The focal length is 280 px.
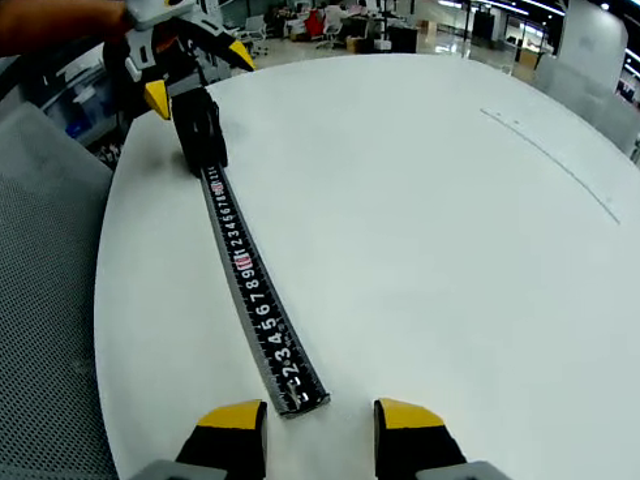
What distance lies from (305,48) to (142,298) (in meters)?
5.085

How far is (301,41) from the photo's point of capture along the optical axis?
4.357m

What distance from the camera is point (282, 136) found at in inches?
12.34

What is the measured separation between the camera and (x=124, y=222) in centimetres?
23.9

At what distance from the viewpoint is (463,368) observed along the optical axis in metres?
0.133

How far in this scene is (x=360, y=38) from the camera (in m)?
3.638

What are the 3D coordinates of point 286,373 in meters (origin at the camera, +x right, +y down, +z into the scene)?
(-0.017, 0.067, 0.126)

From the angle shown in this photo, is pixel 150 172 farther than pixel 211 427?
Yes

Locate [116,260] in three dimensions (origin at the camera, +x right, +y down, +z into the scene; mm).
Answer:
(-189, 13, 205)

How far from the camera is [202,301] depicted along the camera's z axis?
0.566ft

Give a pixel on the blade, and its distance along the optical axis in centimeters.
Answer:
[247,283], 16.7 centimeters

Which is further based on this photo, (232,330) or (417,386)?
(232,330)

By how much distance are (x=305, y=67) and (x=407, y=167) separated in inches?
18.47

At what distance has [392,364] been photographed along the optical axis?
5.47 inches

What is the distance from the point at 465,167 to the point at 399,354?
0.218m

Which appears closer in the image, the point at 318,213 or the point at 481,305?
the point at 481,305

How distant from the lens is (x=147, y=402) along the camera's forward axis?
125 mm

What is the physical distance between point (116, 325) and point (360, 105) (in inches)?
15.73
